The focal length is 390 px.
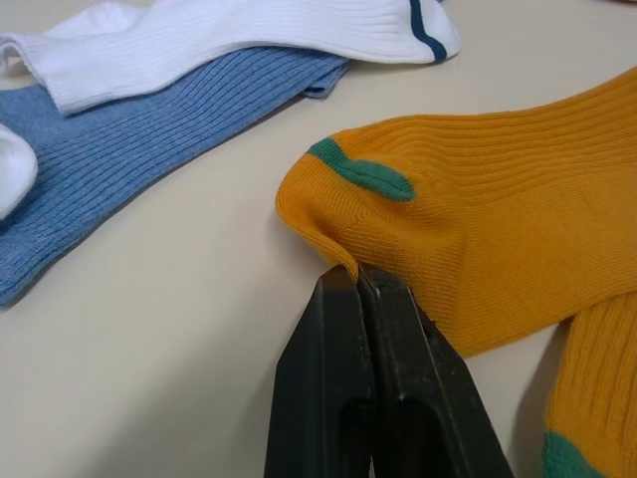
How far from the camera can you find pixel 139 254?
0.11 m

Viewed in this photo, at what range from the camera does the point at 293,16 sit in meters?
0.17

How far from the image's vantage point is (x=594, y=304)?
0.354ft

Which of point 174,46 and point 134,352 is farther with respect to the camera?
point 174,46

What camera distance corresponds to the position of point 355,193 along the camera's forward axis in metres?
0.10

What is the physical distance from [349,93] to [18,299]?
141 mm

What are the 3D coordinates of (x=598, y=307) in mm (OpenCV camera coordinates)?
(78, 19, 108)

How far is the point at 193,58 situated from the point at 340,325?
0.14 meters

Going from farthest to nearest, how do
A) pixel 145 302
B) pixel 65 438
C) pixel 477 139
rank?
pixel 477 139 > pixel 145 302 > pixel 65 438

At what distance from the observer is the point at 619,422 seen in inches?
3.51

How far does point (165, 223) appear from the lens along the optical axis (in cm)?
12.2

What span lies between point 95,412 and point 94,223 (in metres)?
0.06

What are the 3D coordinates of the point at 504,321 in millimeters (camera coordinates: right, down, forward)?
(49, 22, 104)

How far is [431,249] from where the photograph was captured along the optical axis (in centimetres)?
10.1

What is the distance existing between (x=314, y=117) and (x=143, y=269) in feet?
0.29

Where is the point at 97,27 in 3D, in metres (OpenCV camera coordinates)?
(-0.102, -0.097, 0.180)

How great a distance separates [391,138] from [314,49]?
75 mm

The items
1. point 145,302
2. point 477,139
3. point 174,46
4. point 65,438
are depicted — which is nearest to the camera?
point 65,438

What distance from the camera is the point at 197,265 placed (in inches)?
4.42

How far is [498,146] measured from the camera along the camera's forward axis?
13.7cm

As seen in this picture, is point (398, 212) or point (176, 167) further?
point (176, 167)

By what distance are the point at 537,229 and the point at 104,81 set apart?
16.2cm

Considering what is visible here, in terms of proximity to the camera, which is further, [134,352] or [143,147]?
[143,147]
